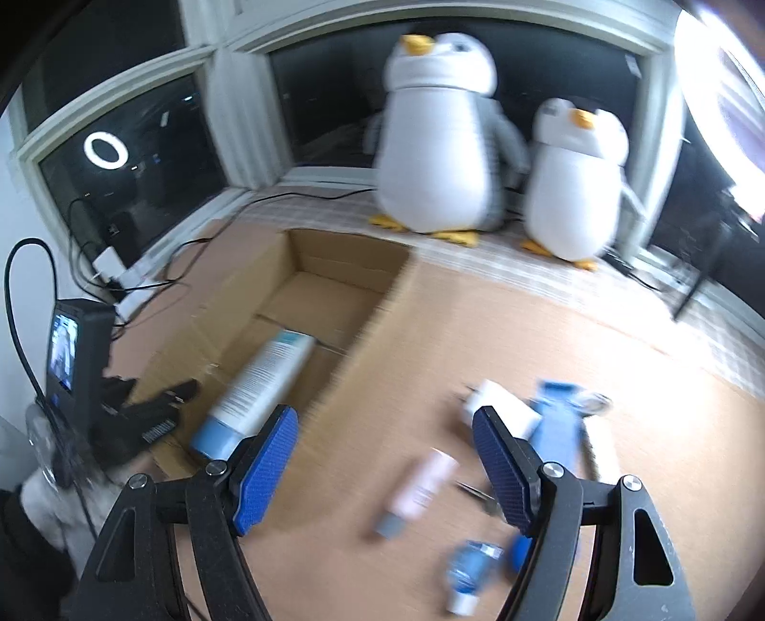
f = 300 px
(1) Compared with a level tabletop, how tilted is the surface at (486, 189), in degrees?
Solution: 77
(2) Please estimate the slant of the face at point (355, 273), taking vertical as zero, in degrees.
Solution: 18
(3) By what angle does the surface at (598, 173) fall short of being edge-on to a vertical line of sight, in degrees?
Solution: 17
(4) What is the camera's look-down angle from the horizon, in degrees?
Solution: 47
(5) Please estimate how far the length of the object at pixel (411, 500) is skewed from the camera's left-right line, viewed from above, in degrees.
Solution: 51
